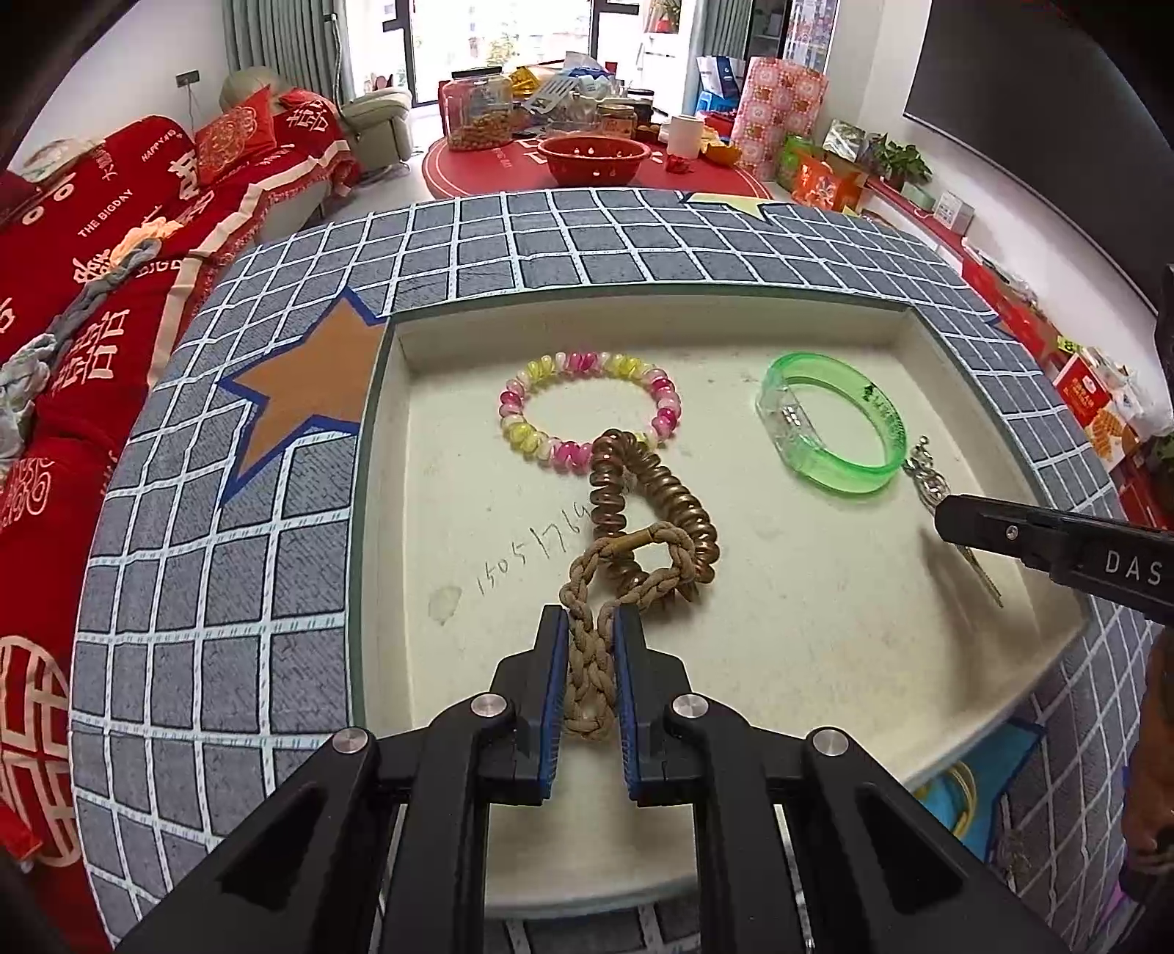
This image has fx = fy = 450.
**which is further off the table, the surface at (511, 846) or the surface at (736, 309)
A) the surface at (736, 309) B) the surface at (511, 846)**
A) the surface at (736, 309)

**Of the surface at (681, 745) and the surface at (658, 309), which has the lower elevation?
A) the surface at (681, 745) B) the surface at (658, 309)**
B) the surface at (658, 309)

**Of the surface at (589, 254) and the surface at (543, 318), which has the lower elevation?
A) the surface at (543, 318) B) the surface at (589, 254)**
B) the surface at (589, 254)

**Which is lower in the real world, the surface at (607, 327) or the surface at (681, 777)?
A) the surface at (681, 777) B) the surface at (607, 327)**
B) the surface at (607, 327)

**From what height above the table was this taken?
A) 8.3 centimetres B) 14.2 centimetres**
B) 14.2 centimetres

